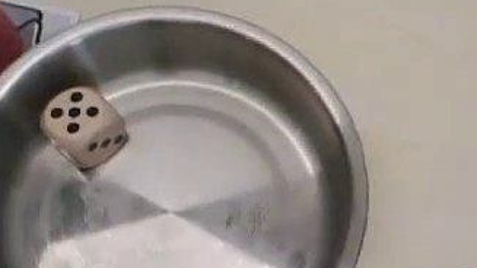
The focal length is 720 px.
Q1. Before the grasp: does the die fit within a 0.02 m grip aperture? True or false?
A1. false

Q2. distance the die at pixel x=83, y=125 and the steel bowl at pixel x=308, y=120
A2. 0.104 m

